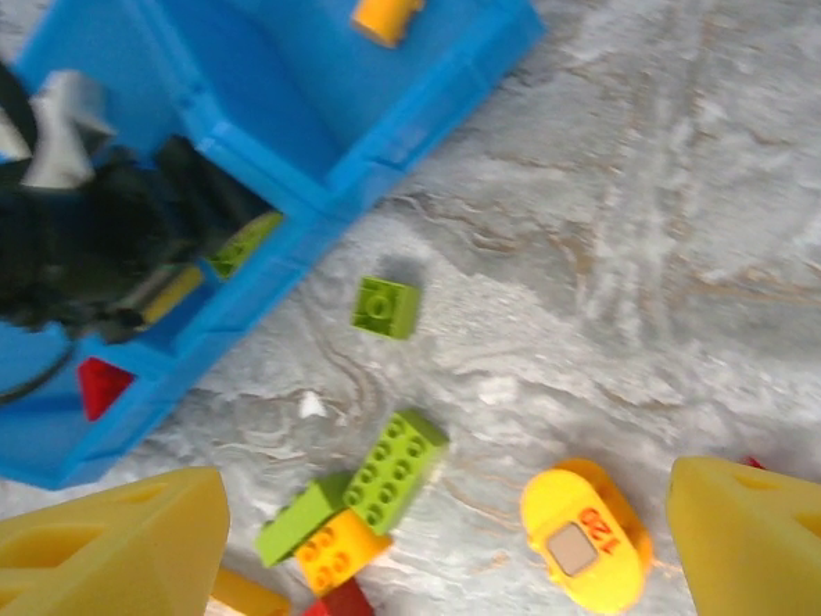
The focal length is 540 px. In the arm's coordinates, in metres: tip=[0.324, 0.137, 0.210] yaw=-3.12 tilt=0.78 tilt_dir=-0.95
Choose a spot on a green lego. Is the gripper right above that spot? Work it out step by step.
Green lego: pixel (394, 466)
Going straight down, the gripper lands at: (640, 415)
Gap right in the image ≈ -0.127 m
Gap up in the image ≈ -0.027 m
Image right, in the arm's axes = (cos(yaw), sin(yaw)) = (cos(-3.12), sin(-3.12)) = (-1.000, -0.022)
Image up, in the arm's axes = (-sin(yaw), cos(yaw)) = (0.022, -1.000)
Move = gap right × image right + gap up × image up = -0.127 × (-1.000, -0.022) + (-0.027) × (0.022, -1.000) = (0.126, 0.030) m
Target = tip + move = (0.324, 0.137) + (0.126, 0.030) = (0.450, 0.167) m
Length of the move = √(0.126² + 0.030²) = 0.130 m
Lined up (within 0.02 m)? 0.130 ≥ 0.02, so no
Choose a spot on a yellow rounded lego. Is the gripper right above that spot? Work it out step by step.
Yellow rounded lego: pixel (584, 533)
Going straight down, the gripper lands at: (640, 415)
Gap right in the image ≈ -0.022 m
Gap up in the image ≈ -0.049 m
Image right, in the arm's axes = (cos(yaw), sin(yaw)) = (cos(-3.12), sin(-3.12)) = (-1.000, -0.022)
Image up, in the arm's axes = (-sin(yaw), cos(yaw)) = (0.022, -1.000)
Move = gap right × image right + gap up × image up = -0.022 × (-1.000, -0.022) + (-0.049) × (0.022, -1.000) = (0.021, 0.049) m
Target = tip + move = (0.324, 0.137) + (0.021, 0.049) = (0.345, 0.186) m
Length of the move = √(0.021² + 0.049²) = 0.053 m
Lined up (within 0.02 m)? 0.053 ≥ 0.02, so no
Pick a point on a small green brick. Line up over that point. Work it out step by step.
Small green brick: pixel (386, 305)
Going straight down, the gripper lands at: (640, 415)
Gap right in the image ≈ -0.131 m
Gap up in the image ≈ 0.063 m
Image right, in the arm's axes = (cos(yaw), sin(yaw)) = (cos(-3.12), sin(-3.12)) = (-1.000, -0.022)
Image up, in the arm's axes = (-sin(yaw), cos(yaw)) = (0.022, -1.000)
Move = gap right × image right + gap up × image up = -0.131 × (-1.000, -0.022) + 0.063 × (0.022, -1.000) = (0.132, -0.060) m
Target = tip + move = (0.324, 0.137) + (0.132, -0.060) = (0.456, 0.077) m
Length of the move = √(0.132² + (-0.060)²) = 0.145 m
Lined up before moving (within 0.02 m)? 0.145 ≥ 0.02, so no
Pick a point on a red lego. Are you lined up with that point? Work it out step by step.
Red lego: pixel (99, 383)
Going straight down, the gripper lands at: (640, 415)
Gap right in the image ≈ -0.332 m
Gap up in the image ≈ 0.021 m
Image right, in the arm's axes = (cos(yaw), sin(yaw)) = (cos(-3.12), sin(-3.12)) = (-1.000, -0.022)
Image up, in the arm's axes = (-sin(yaw), cos(yaw)) = (0.022, -1.000)
Move = gap right × image right + gap up × image up = -0.332 × (-1.000, -0.022) + 0.021 × (0.022, -1.000) = (0.332, -0.014) m
Target = tip + move = (0.324, 0.137) + (0.332, -0.014) = (0.656, 0.123) m
Length of the move = √(0.332² + (-0.014)²) = 0.332 m
Lined up (within 0.02 m)? 0.332 ≥ 0.02, so no
